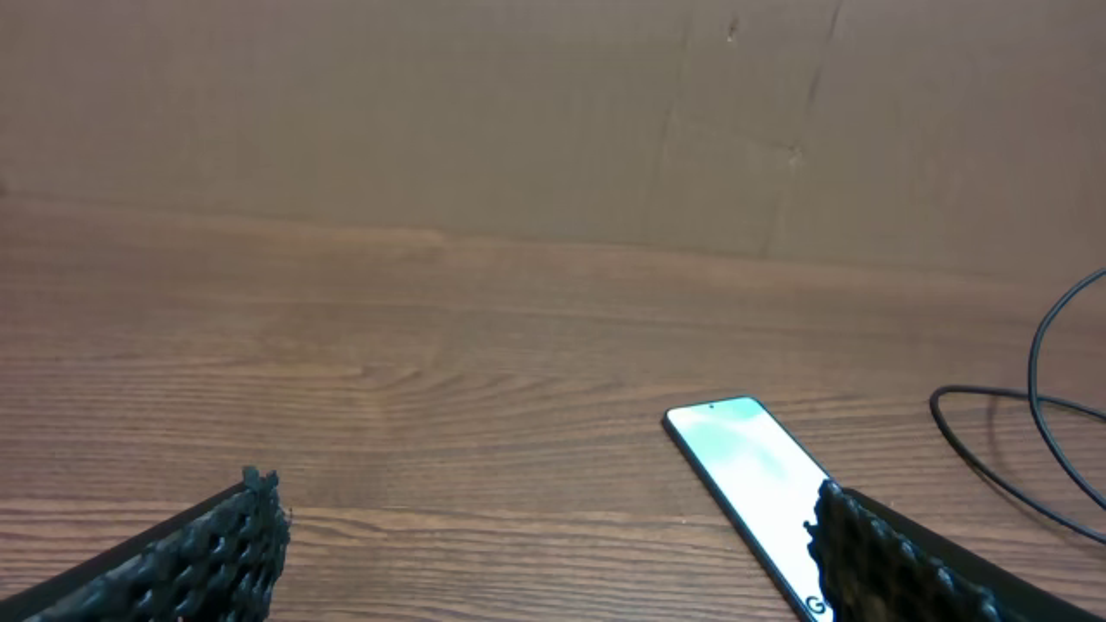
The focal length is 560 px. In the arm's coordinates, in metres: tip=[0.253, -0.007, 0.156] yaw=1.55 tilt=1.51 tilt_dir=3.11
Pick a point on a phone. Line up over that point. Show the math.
Phone: pixel (762, 476)
Spot straight below the gripper: below the image
Gap right in the image ≈ 0.145 m
Gap up in the image ≈ 0.175 m
Image right, in the arm's axes = (cos(yaw), sin(yaw)) = (cos(1.55), sin(1.55)) = (0.021, 1.000)
Image up, in the arm's axes = (-sin(yaw), cos(yaw)) = (-1.000, 0.021)
Move = gap right × image right + gap up × image up = 0.145 × (0.021, 1.000) + 0.175 × (-1.000, 0.021) = (-0.172, 0.149) m
Goal = tip + move = (0.253, -0.007) + (-0.172, 0.149) = (0.081, 0.142) m
Length of the move = √((-0.172)² + 0.149²) = 0.228 m
Already lined up (within 0.02 m)? 0.228 ≥ 0.02, so no
